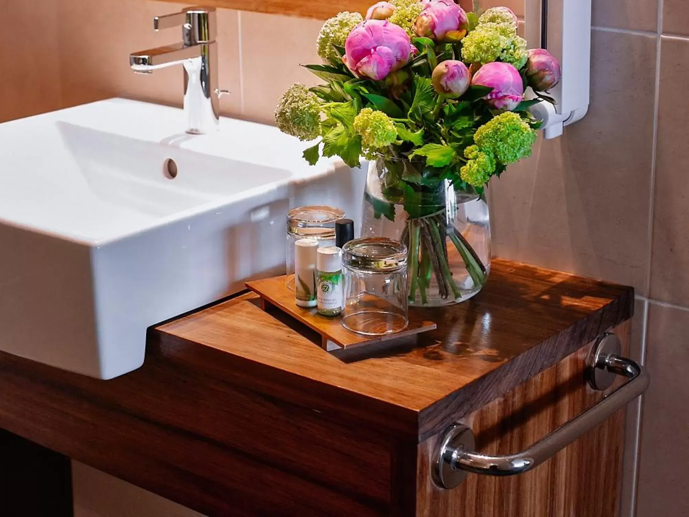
Query: camera to point (233,381) distance pls
Result: 1.93 m
Query: Is the glass vase less than 5 m away from where the picture was taken? (yes/no)
Result: yes
Query: At what distance from the camera does the flower bouquet appear?
Result: 1.94 m
Query: Tell me the distance between the flower bouquet at (426,124) and the glass vase at (429,231).
Result: 0.13 m
Query: What distance separates point (423,282) from the glass tumbler at (375,286)?
Result: 0.11 m
Query: Distance of the glass tumbler at (375,286) from camera < 4.6 m? (yes/no)
Result: yes
Query: How far from the camera would you say point (392,202) is?
Result: 2.01 m
